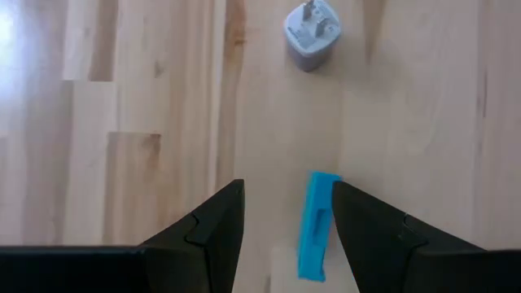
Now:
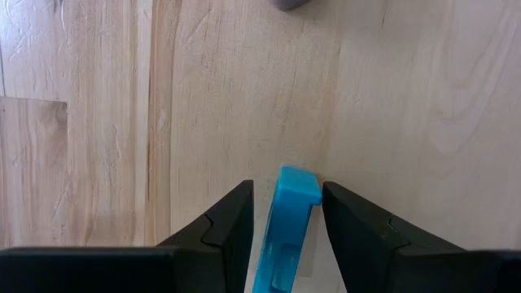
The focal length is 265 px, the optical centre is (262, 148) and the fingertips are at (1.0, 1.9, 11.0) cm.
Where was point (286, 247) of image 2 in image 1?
[320, 212]
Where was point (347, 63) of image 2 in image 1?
[348, 103]
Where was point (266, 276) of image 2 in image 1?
[309, 227]
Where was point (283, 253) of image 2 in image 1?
[318, 216]
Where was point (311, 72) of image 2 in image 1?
[325, 108]
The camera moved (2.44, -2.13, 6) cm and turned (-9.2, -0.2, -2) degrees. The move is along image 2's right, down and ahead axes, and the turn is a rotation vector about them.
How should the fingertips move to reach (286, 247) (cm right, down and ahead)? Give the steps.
Same point in image 1: (320, 212)
Lens distortion: small
Corrected for the turn = (320, 212) rotated by (9.2, 0.2, 2) degrees = (318, 170)
Shift in y = 170 - 247 = -77 px
Pixels from centre = 170 - 148 = 22 px
Depth = (focal length * move down - pixels from centre * move ahead) / shift = (265 * (-2.13) - 22 * 6) / (-77) = (-564.45 - 132) / (-77) = -696.45 / (-77) = 9.0 cm
Right of the camera = (x - centre x) * depth / focal length = (286 - 262) * 9.0 / 265 = 0.8 cm
Down from the camera = (y - centre y) * depth / focal length = (247 - 148) * 9.0 / 265 = 3.4 cm
From the fingertips = (right, down, depth) - fingertips = (0.8, 3.4, 9.0) - (1.0, 1.9, 11.0) = (-0.2, 1.5, -2.0) cm
Is that point where the fingertips would close? yes
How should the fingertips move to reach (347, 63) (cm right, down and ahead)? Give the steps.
Same point in image 1: (348, 103)
Lens distortion: small
Corrected for the turn = (348, 103) rotated by (9.2, 0.2, 2) degrees = (355, 61)
Shift in x = 355 - 347 = 8 px, too small to triangulate
Depth by eye ≈ 11.6 cm
Right of the camera = (x - centre x) * depth / focal length = (347 - 262) * 11.6 / 265 = 3.7 cm
Down from the camera = (y - centre y) * depth / focal length = (63 - 148) * 11.6 / 265 = -3.7 cm
From the fingertips = (right, down, depth) - fingertips = (3.7, -3.7, 11.6) - (1.0, 1.9, 11.0) = (2.7, -5.6, 0.6) cm
Is that point where the fingertips would close? no
